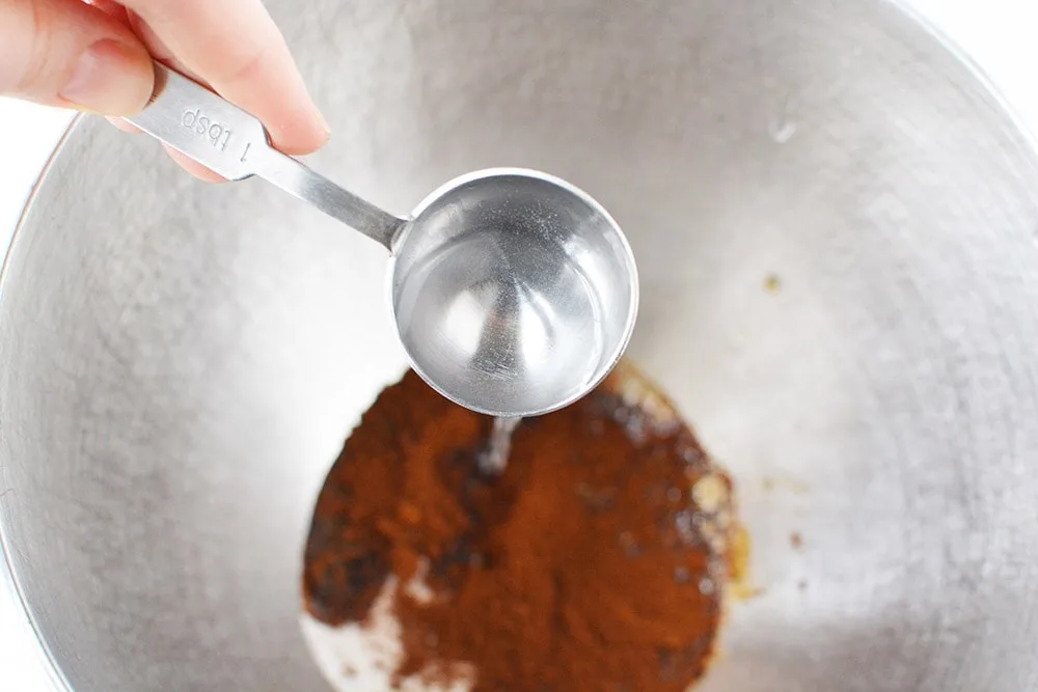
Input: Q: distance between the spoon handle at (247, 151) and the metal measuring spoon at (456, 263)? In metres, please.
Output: 0.050
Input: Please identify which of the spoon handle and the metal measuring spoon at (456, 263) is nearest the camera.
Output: spoon handle
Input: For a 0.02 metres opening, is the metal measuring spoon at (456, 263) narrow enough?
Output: No
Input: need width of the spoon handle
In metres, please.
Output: 0.010
